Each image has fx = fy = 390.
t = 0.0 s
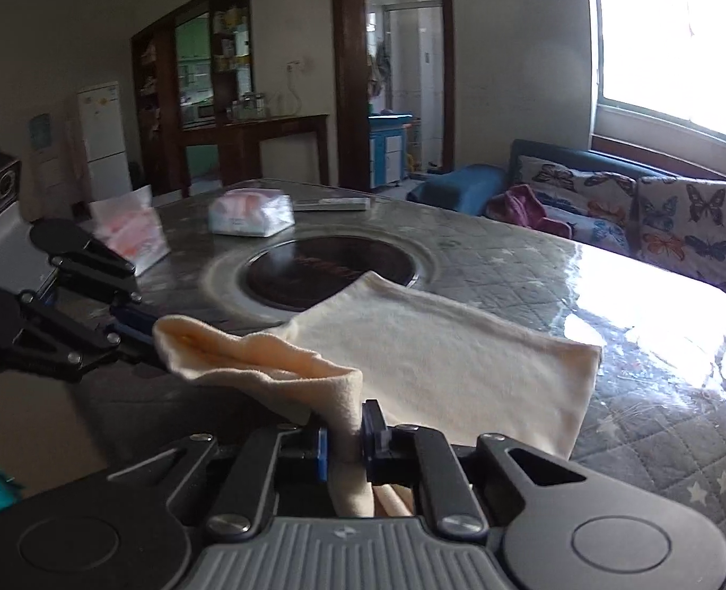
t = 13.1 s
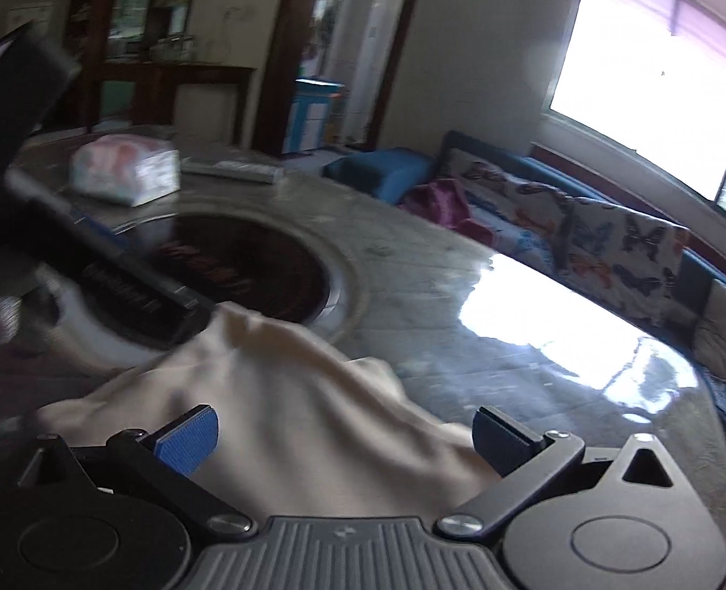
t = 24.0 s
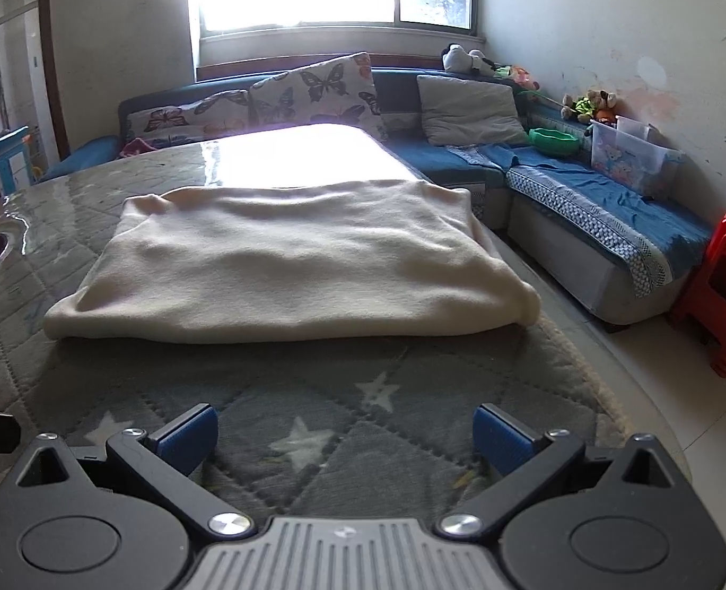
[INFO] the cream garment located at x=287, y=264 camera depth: 198 millimeters
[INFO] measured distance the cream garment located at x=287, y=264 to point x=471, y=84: 2101 millimeters
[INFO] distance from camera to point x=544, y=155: 1678 millimeters
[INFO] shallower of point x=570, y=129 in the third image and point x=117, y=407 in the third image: point x=117, y=407 in the third image
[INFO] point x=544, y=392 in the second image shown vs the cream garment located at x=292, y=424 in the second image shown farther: point x=544, y=392 in the second image shown
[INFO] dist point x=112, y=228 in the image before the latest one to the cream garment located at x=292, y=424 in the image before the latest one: 306 millimeters
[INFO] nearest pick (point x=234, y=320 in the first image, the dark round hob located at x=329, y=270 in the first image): point x=234, y=320 in the first image
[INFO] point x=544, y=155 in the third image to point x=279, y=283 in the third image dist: 1872 millimeters
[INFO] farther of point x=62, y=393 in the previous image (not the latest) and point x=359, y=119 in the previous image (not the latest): point x=359, y=119 in the previous image (not the latest)
